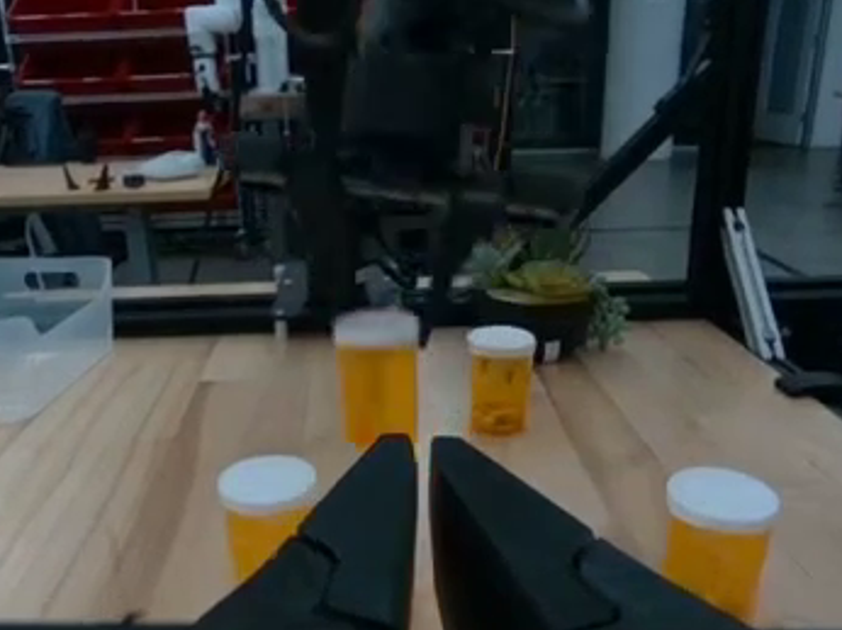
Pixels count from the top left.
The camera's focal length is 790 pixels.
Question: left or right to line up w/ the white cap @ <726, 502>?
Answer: Right.

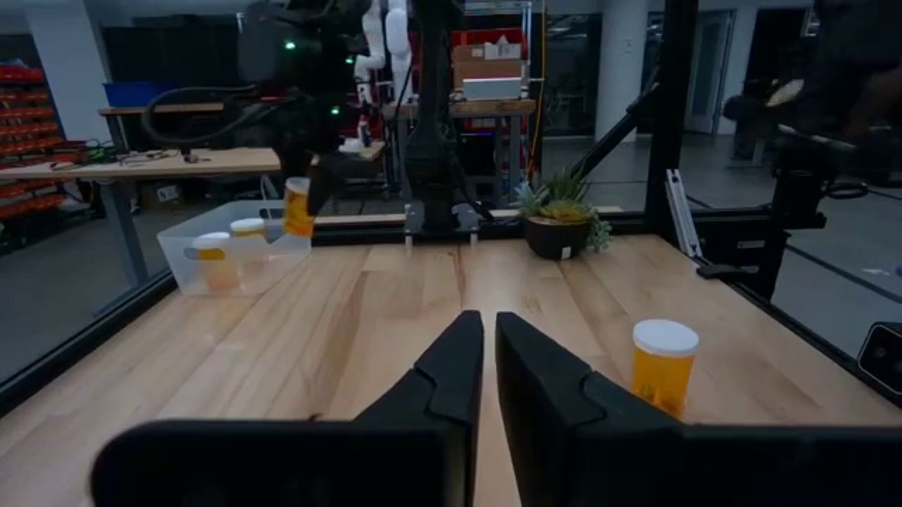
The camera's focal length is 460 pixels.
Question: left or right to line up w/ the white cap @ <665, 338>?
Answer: Right.

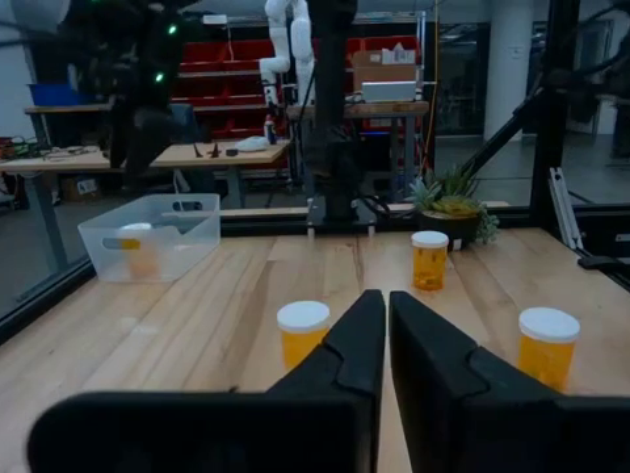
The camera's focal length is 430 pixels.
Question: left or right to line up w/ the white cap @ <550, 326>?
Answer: Right.

